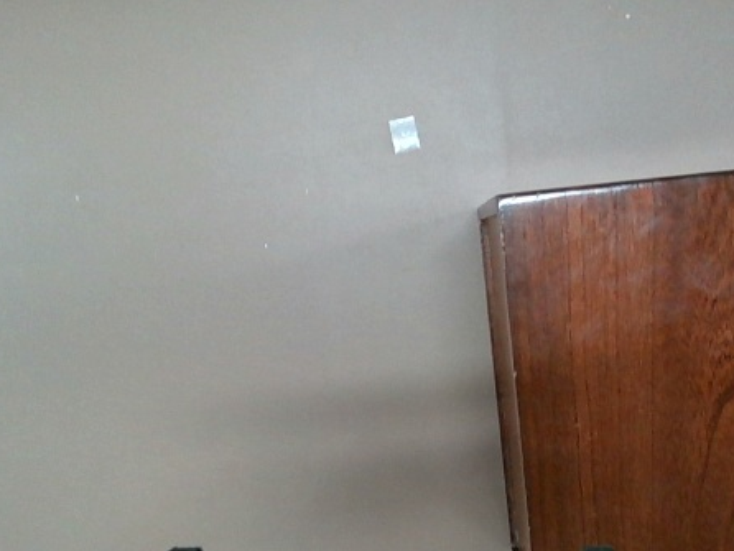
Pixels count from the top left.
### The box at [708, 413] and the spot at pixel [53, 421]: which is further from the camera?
spot at pixel [53, 421]

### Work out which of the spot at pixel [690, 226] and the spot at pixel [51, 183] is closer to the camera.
spot at pixel [690, 226]

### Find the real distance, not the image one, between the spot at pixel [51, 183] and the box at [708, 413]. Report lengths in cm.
60.2

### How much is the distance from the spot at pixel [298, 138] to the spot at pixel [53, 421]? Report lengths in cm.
37.2

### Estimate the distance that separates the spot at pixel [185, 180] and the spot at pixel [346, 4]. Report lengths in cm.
22.0

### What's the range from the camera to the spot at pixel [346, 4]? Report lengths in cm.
60.2

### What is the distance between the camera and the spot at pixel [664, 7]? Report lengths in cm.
57.0

